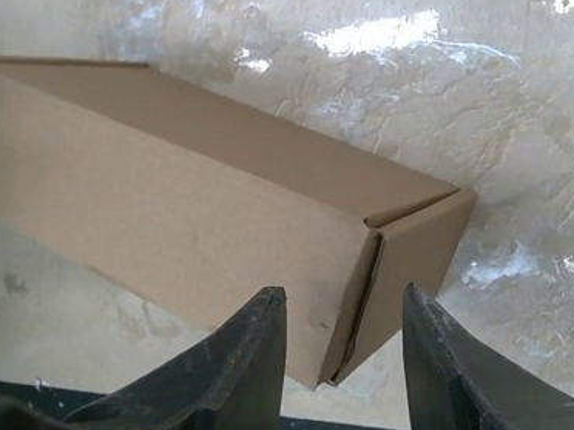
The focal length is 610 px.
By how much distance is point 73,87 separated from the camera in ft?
0.77

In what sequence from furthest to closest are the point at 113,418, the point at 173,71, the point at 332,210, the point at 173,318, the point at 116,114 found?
1. the point at 173,318
2. the point at 173,71
3. the point at 116,114
4. the point at 332,210
5. the point at 113,418

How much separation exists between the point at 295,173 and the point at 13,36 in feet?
0.84

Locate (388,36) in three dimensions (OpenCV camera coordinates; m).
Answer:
(0.041, -0.073, 0.245)

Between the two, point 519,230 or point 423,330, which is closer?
point 423,330

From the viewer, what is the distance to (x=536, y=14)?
213 mm

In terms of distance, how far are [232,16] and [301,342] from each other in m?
0.17

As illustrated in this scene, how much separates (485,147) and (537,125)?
0.070 feet

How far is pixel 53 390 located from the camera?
16.25 inches

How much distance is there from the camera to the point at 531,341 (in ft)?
0.77

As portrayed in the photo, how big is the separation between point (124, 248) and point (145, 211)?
0.01 meters

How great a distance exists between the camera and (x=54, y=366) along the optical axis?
406 millimetres

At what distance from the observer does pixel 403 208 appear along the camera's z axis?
0.594ft

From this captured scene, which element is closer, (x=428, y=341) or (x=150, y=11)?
(x=428, y=341)

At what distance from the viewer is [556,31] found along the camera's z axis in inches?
8.27

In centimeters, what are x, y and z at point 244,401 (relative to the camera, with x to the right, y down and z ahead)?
(-0.6, 2.7, 8.9)

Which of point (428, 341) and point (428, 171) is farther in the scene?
point (428, 171)

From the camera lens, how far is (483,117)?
230mm

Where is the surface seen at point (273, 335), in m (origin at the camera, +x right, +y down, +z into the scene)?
(-0.002, 0.024, 0.121)

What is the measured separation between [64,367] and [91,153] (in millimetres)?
239

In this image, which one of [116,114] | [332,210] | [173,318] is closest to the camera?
[332,210]

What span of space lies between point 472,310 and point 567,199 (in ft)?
0.20

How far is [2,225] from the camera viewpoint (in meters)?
0.41
